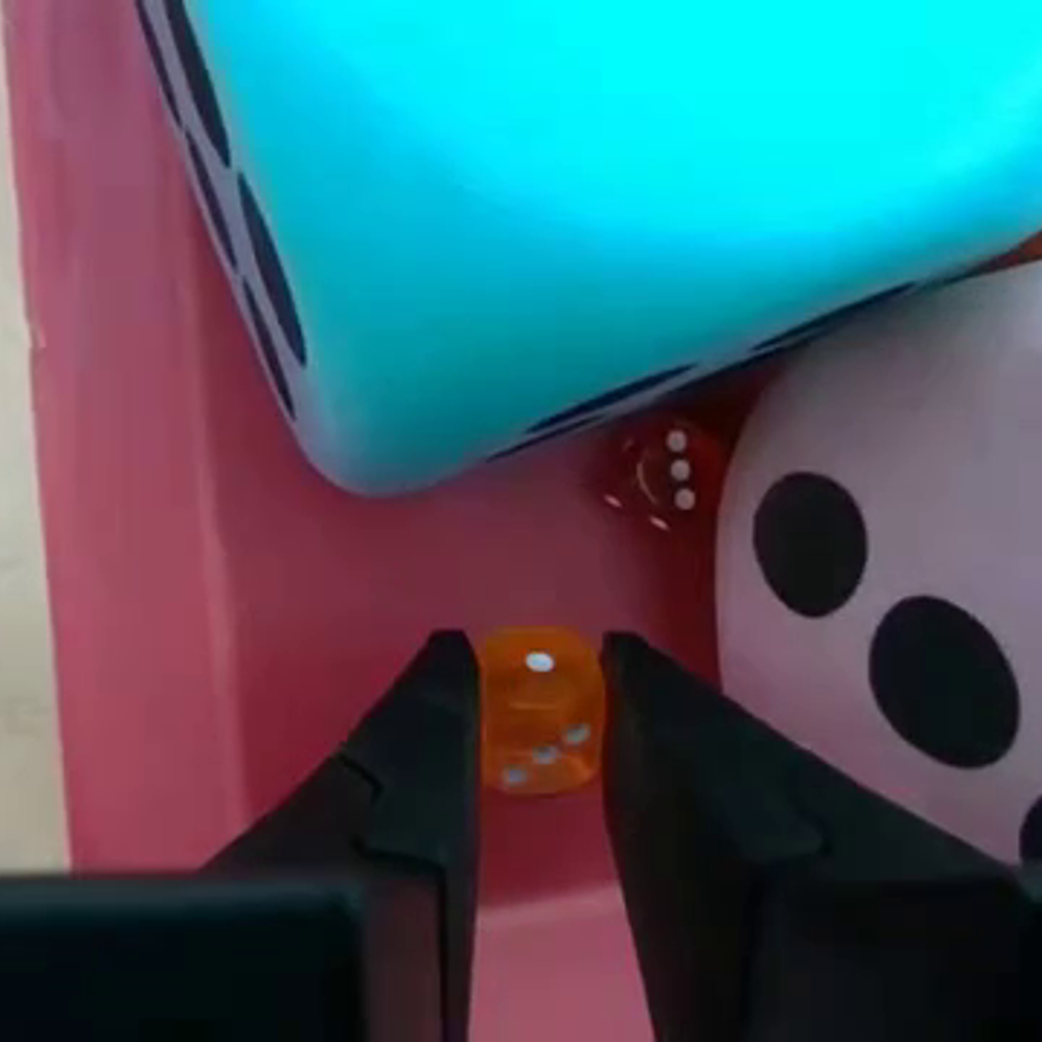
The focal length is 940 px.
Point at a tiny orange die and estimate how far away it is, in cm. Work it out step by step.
Position in the image: (539, 713)
Edge pixels: (532, 627), (546, 794)
Apparent size = √((546 - 532)² + (794 - 627)²) = 168 px
Actual size ≈ 1.9 cm
Distance = focal length × actual size / apparent size = 940 × 1.9 / 168 = 10.6 cm
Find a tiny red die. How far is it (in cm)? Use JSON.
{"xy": [661, 476], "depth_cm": 14.6}
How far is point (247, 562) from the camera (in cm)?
13.5
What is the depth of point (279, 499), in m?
0.14
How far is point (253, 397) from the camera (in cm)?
13.7
